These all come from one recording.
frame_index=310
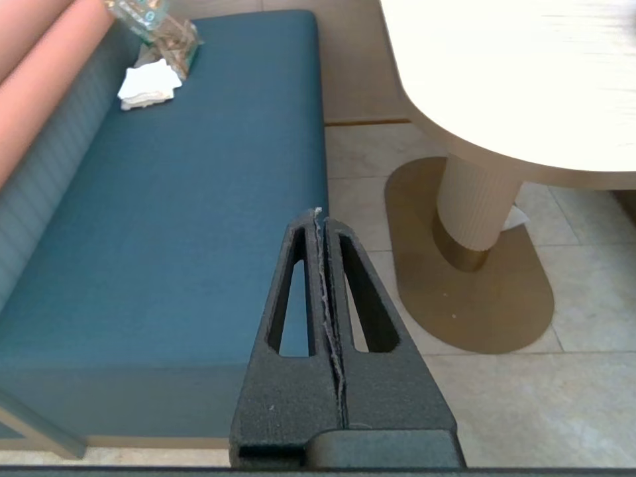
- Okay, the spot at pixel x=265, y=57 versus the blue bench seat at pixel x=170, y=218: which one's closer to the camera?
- the blue bench seat at pixel x=170, y=218
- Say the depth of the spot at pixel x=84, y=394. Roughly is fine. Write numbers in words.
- six hundred five millimetres
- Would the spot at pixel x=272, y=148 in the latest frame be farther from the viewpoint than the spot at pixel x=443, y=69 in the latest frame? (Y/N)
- Y
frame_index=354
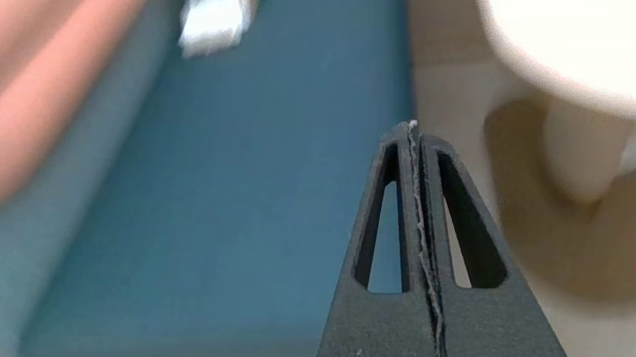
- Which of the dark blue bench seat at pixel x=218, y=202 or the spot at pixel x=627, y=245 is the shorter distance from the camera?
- the dark blue bench seat at pixel x=218, y=202
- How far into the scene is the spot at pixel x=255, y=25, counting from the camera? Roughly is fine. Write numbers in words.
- one thousand seventy-eight millimetres
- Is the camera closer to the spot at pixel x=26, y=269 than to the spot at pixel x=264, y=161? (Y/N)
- Y
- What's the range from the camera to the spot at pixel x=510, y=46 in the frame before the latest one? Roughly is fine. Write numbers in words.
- five hundred four millimetres
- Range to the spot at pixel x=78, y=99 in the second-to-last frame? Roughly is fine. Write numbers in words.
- eight hundred forty-nine millimetres
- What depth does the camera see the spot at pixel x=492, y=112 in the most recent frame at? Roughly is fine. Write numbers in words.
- one thousand four hundred seventy-five millimetres
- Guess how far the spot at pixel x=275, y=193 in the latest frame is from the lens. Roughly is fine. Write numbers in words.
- seven hundred twenty-six millimetres
